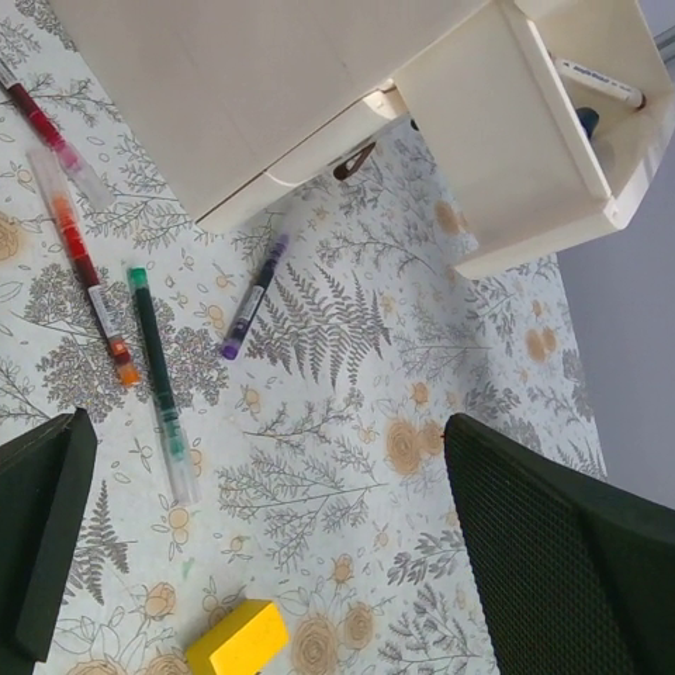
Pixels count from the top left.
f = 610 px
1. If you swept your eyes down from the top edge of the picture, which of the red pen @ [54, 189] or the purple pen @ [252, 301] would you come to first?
the red pen
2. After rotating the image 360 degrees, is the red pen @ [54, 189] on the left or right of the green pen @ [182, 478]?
left
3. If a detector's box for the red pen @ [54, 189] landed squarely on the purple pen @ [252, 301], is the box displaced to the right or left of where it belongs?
right
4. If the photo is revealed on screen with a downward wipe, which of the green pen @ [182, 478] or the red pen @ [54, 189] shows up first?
the red pen
